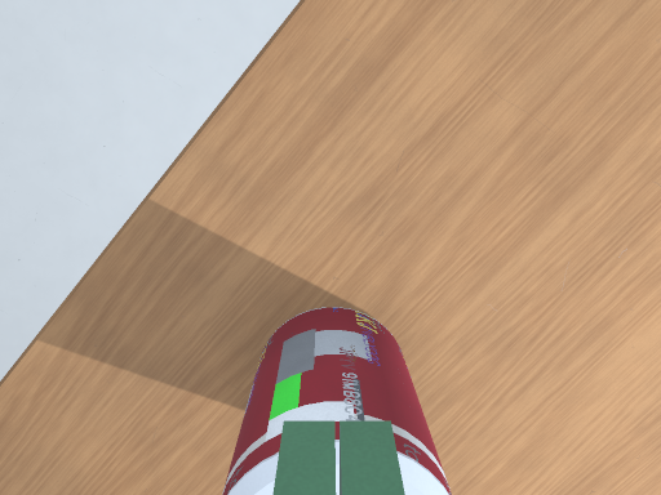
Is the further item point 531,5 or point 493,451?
point 493,451

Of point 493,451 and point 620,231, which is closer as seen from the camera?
point 620,231

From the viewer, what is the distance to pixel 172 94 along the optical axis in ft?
3.362

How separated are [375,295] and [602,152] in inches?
4.86

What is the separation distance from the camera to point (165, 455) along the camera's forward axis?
254 millimetres

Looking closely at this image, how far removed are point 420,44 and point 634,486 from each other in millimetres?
261

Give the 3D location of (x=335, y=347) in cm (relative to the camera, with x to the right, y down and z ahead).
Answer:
(0.2, 3.9, 18.8)

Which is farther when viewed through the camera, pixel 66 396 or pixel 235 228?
pixel 66 396

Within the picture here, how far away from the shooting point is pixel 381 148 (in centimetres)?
21.6

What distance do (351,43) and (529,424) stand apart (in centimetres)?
21.1

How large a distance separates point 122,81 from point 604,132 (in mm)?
1028

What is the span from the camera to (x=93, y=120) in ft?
3.397

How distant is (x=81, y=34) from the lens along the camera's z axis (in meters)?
0.993

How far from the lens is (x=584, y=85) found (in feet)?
0.692

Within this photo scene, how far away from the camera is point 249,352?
0.240 metres

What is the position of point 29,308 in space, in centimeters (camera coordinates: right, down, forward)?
(-72.0, 14.6, 113.8)

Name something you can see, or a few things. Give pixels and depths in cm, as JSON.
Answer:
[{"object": "can", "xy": [336, 386], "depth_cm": 15.9}]

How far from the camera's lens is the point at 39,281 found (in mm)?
1122
